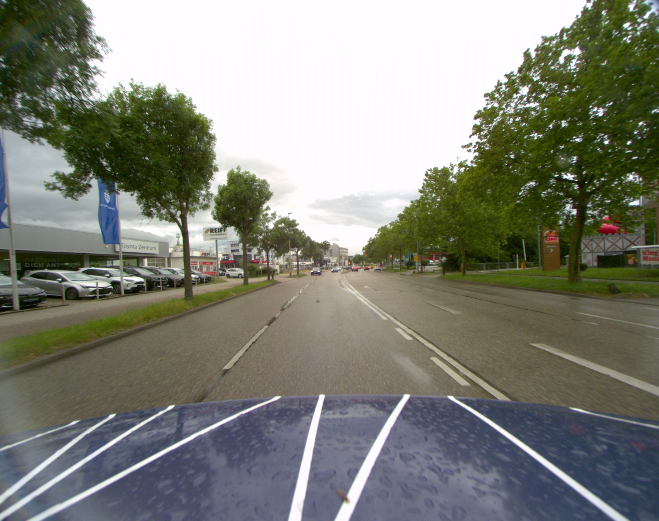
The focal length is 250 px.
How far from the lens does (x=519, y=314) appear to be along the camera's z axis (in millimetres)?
8161

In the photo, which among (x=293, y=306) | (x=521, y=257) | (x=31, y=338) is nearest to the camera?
(x=31, y=338)

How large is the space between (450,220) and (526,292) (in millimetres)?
10377

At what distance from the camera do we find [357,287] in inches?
740

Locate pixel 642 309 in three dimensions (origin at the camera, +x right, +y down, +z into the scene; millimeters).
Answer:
(10362, 1644, 8573)

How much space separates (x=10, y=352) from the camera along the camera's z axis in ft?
14.3

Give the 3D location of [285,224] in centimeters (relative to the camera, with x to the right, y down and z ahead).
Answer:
(-421, -337, 2387)

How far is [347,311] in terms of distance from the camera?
29.7ft

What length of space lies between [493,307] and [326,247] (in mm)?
63968

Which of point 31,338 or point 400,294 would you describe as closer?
point 31,338

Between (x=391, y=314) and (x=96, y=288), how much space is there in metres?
14.6

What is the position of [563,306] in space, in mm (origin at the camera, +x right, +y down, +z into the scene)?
(8505, 1699, 9355)

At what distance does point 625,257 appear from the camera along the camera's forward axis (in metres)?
21.3

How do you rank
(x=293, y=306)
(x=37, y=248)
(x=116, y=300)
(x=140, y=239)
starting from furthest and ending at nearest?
1. (x=140, y=239)
2. (x=37, y=248)
3. (x=116, y=300)
4. (x=293, y=306)

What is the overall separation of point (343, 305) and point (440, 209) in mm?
17841

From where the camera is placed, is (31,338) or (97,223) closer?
(31,338)

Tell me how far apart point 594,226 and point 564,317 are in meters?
13.0

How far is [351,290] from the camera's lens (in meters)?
16.5

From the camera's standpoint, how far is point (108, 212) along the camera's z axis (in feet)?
44.8

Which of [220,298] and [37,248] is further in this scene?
[37,248]

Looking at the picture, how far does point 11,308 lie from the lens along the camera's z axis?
9.30 m

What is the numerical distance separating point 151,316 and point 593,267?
32.4m

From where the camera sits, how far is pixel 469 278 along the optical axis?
2294 centimetres
